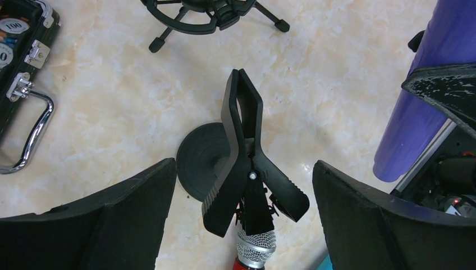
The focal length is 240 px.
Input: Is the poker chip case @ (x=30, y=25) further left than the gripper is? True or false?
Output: true
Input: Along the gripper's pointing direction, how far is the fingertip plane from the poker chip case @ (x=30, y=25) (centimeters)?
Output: 19.3 centimeters
